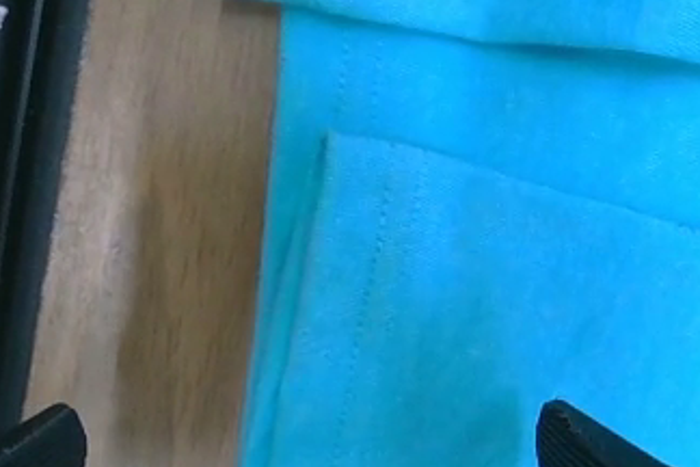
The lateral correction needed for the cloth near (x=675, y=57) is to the right.
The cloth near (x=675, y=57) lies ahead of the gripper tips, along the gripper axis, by 4.7 centimetres.
